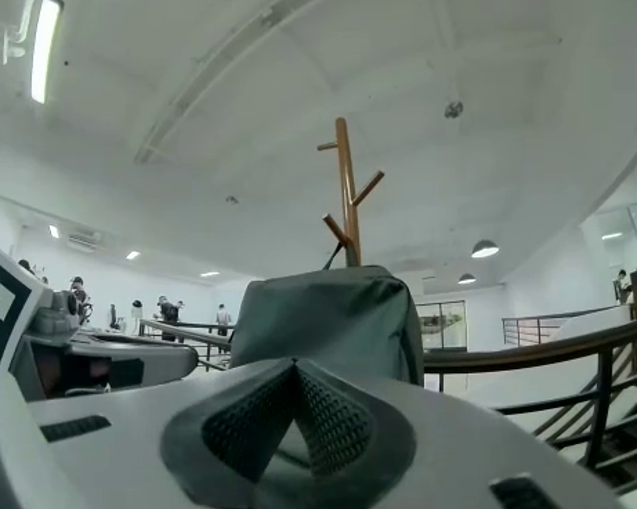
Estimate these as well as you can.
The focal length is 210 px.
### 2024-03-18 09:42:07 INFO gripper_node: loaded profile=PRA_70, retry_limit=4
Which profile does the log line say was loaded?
The log line says the profile PRA_70 was loaded.

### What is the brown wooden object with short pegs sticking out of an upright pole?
A coat rack

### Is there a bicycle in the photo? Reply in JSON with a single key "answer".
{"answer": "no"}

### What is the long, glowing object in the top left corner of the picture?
A ceiling light

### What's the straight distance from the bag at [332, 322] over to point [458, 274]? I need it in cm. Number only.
803

